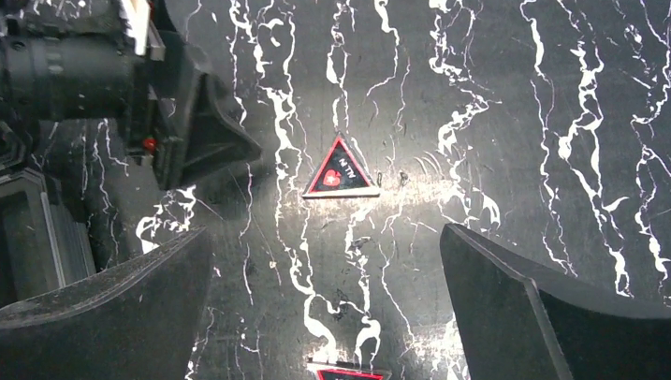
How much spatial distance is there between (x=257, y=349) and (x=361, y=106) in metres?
0.24

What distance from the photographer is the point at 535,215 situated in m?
0.36

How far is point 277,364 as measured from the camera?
0.35 metres

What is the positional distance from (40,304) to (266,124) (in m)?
0.32

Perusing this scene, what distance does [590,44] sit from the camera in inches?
14.98

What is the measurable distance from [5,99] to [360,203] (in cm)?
25.9

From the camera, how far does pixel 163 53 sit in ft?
0.73

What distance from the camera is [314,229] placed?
365 mm

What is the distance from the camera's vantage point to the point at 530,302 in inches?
3.30

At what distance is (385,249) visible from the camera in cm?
35.9

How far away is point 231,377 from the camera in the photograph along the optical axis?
349 mm

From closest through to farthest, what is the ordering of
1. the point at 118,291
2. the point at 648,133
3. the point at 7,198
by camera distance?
the point at 118,291, the point at 7,198, the point at 648,133

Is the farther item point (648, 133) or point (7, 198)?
point (648, 133)

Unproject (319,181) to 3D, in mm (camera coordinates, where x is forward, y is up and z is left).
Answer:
(365, 8, 15)

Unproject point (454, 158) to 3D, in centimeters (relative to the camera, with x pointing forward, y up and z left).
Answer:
(36.9, 2.9, -10.8)

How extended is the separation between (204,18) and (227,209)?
0.644 ft

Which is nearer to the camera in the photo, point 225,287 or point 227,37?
point 225,287
